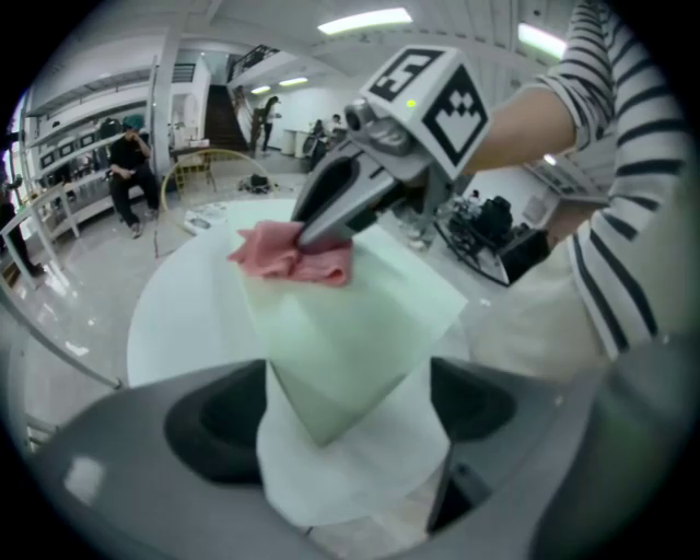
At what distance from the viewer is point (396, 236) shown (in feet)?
7.397

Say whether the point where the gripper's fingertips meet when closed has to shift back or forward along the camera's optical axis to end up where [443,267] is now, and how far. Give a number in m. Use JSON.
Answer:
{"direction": "forward", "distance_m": 1.901}

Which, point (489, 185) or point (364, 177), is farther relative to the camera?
point (489, 185)

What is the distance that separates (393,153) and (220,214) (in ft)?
2.774

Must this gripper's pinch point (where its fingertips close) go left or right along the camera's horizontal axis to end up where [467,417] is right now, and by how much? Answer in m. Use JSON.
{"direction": "right", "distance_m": 0.038}

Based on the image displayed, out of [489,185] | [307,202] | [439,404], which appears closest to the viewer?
[439,404]

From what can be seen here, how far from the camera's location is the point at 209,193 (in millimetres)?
1804

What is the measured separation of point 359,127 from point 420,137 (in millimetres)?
70

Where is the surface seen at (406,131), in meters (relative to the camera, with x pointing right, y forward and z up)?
(0.035, 0.081, 0.095)

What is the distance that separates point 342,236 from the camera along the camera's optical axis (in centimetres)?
14.0

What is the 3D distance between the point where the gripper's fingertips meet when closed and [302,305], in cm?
6.0

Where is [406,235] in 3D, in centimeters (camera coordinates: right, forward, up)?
(82.1, 235.8, 67.2)

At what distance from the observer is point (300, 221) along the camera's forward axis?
6.01 inches

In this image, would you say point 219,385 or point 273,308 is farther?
point 273,308

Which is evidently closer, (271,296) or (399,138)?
(399,138)

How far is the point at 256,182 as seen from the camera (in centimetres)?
206.1

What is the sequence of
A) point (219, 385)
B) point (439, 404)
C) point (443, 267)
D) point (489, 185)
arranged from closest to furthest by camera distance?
point (219, 385) < point (439, 404) < point (443, 267) < point (489, 185)

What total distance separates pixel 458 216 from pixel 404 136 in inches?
146.05

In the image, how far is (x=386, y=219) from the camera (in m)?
2.646

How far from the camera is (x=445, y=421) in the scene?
58mm

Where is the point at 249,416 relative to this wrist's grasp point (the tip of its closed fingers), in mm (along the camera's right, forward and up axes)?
(-51, -58, -4)

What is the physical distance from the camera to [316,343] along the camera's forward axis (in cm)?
10.7

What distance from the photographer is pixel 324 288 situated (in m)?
0.147

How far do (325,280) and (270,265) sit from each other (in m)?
0.049

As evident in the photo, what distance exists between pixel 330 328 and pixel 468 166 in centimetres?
18.6

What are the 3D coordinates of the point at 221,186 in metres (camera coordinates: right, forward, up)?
(-2.110, 2.053, 1.530)

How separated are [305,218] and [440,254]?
2.514m
